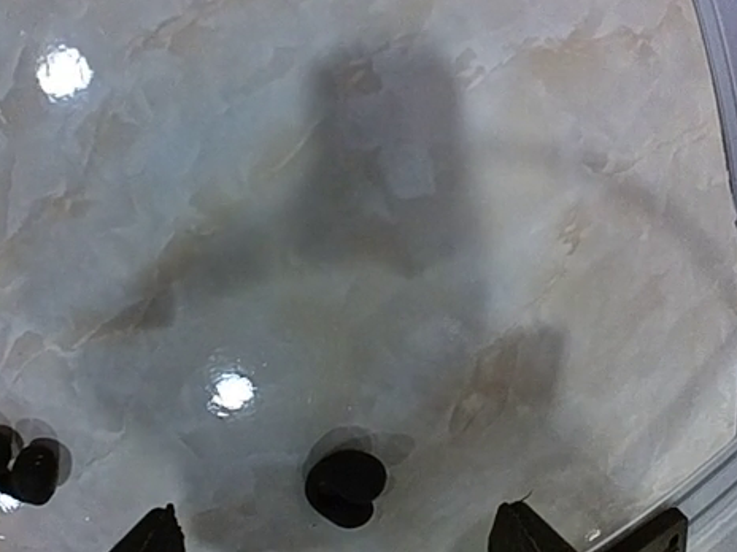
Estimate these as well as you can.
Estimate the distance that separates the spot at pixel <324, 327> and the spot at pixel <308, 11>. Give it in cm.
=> Roughly 7.9 centimeters in a straight line.
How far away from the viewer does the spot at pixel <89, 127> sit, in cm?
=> 10.9 centimeters from the camera.
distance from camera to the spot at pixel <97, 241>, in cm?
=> 11.8 centimeters from the camera.
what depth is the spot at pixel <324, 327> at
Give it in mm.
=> About 141 millimeters from the camera.
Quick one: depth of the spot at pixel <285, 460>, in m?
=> Somewhere near 0.151 meters.
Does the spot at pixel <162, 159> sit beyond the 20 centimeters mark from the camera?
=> No.
